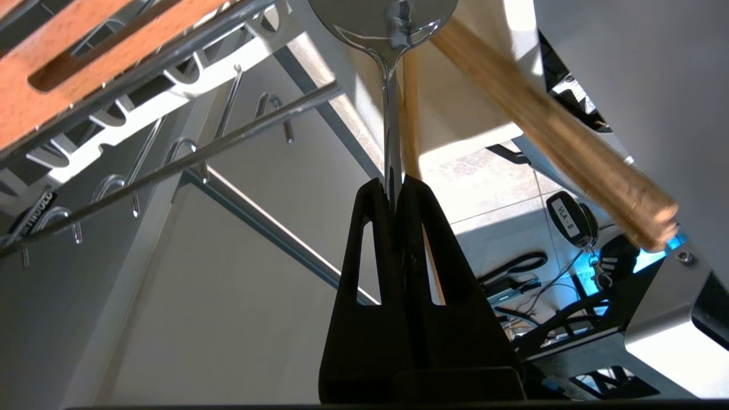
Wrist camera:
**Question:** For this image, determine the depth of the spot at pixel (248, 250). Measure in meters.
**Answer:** 0.467 m

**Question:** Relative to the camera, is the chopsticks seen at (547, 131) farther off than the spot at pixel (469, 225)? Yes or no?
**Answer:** no

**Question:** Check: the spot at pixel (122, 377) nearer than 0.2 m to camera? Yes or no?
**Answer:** no

